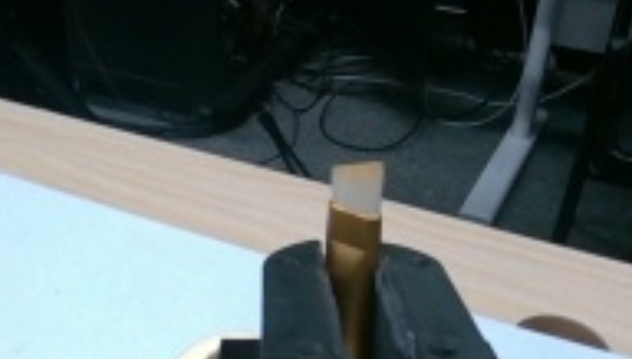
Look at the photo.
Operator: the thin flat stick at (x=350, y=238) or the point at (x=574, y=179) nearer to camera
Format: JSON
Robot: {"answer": "thin flat stick at (x=350, y=238)"}
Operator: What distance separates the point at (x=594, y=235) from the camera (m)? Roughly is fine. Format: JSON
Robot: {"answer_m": 1.4}
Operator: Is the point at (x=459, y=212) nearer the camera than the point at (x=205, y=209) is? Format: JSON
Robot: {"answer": false}
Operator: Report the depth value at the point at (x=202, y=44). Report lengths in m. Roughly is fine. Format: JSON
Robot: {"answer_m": 1.6}
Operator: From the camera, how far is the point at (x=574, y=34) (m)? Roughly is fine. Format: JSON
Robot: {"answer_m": 1.5}
